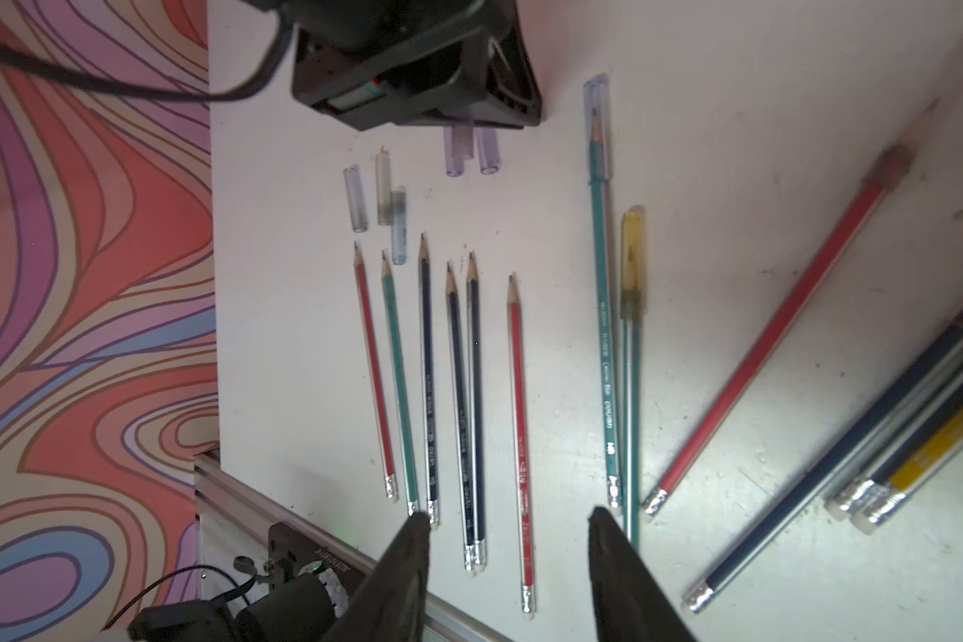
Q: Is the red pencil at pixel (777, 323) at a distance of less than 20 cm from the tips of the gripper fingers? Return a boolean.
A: true
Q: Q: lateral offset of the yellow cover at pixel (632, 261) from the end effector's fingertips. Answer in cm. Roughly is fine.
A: right: 6
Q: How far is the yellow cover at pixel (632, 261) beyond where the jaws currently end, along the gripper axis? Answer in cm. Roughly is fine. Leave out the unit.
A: 12
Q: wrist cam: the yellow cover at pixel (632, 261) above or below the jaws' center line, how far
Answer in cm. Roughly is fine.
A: up: 2
